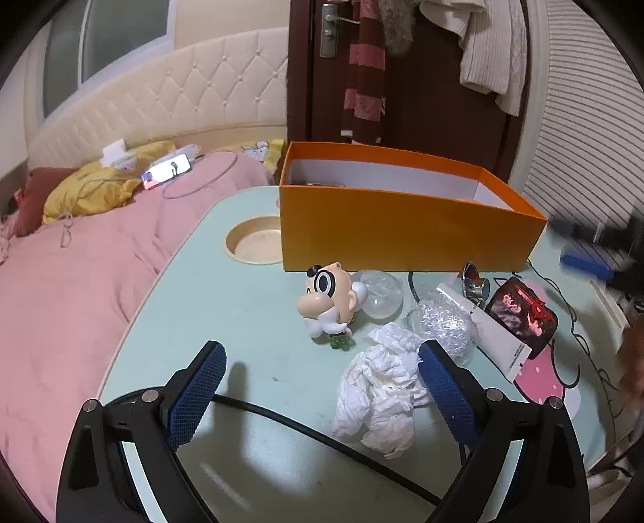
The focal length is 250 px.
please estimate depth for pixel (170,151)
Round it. It's roughly 0.65 m from the lens.
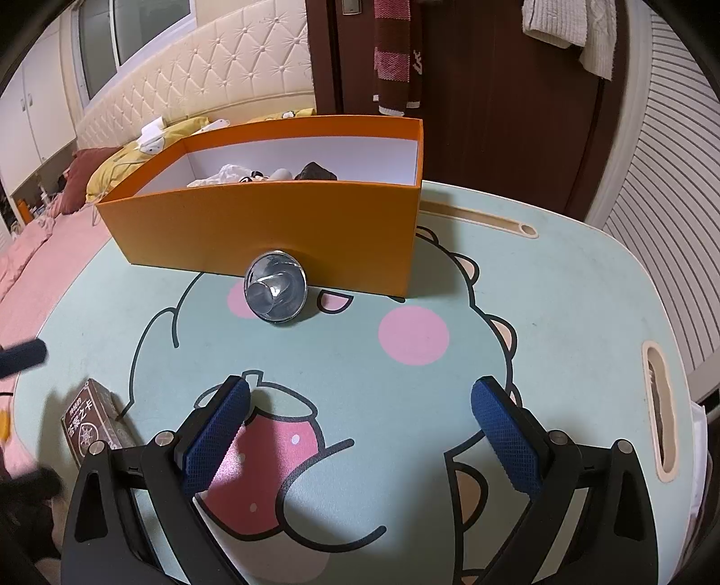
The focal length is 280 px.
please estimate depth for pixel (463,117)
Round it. It's roughly 0.53 m from the lens.
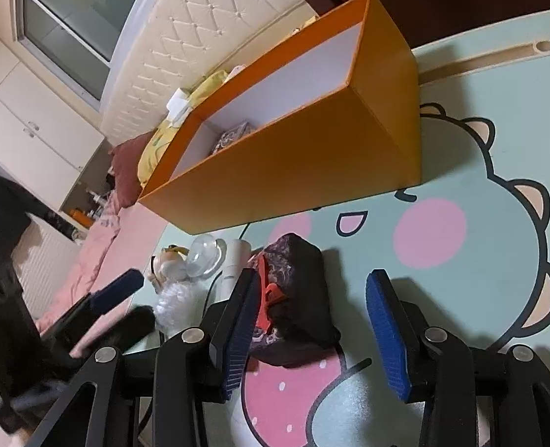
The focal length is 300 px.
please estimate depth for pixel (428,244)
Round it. It's roughly 0.12 m from the lens.
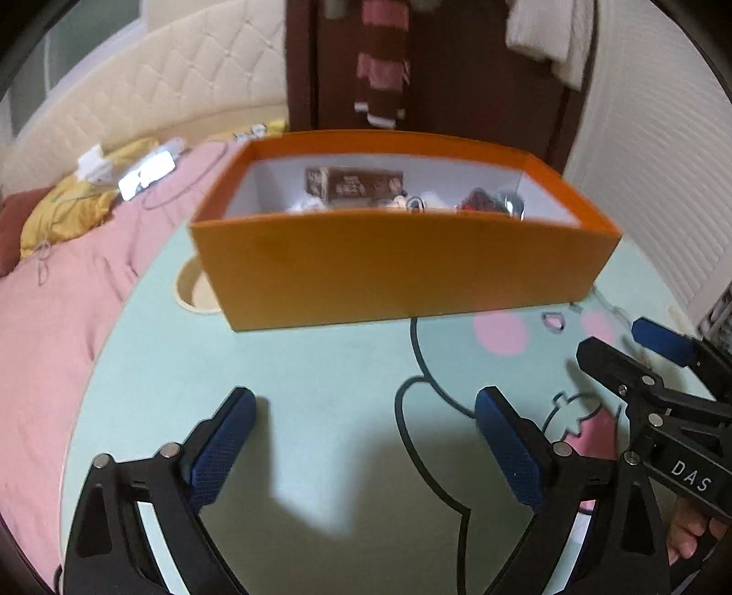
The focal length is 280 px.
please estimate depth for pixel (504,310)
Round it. It's roughly 0.16 m from the lens.
